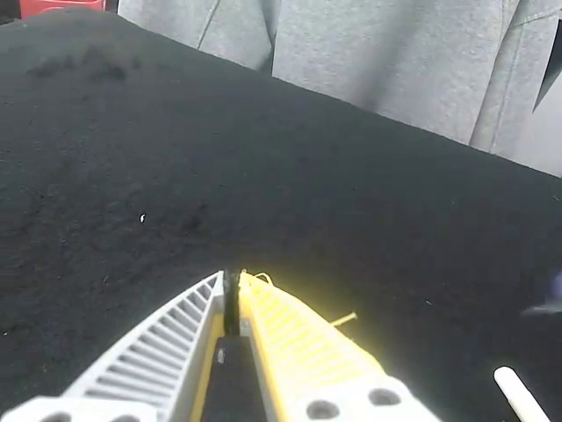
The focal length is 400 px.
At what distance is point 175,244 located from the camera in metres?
0.29

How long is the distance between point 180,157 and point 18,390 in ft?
0.71

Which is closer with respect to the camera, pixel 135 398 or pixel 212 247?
pixel 135 398

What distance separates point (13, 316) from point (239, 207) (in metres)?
0.17

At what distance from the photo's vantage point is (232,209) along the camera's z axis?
319 mm

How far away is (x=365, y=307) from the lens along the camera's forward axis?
254mm

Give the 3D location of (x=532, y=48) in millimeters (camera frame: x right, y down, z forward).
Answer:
(272, -178, 430)

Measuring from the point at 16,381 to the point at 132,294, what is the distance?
0.07m

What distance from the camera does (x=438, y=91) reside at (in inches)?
18.57

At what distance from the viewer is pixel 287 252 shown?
28.7 centimetres

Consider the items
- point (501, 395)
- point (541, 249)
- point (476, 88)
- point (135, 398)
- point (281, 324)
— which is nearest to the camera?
point (135, 398)

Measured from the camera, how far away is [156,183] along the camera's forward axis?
0.34 m

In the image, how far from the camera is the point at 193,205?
319mm

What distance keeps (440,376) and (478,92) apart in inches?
14.10

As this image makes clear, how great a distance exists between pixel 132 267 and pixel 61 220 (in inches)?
2.95

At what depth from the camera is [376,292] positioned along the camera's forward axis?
264mm

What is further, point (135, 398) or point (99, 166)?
point (99, 166)

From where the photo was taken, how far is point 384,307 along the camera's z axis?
0.838 feet

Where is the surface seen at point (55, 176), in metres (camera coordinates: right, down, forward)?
(-0.185, -0.030, 0.327)

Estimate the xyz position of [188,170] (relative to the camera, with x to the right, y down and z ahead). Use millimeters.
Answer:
(-82, -38, 351)

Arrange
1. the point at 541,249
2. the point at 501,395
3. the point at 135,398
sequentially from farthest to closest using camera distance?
1. the point at 541,249
2. the point at 501,395
3. the point at 135,398

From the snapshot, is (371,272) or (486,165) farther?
(486,165)

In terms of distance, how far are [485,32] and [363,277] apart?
0.34 metres
